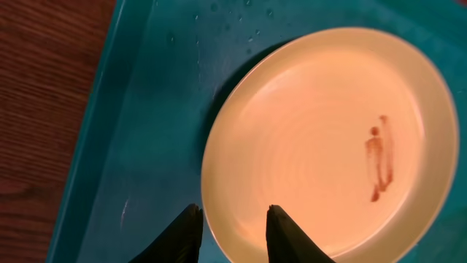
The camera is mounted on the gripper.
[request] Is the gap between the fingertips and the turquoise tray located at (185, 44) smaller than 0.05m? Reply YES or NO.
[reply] NO
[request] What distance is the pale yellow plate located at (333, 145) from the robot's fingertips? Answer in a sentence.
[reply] Distance from the claw tips to the pale yellow plate located at (333, 145) is estimated at 11.3cm.
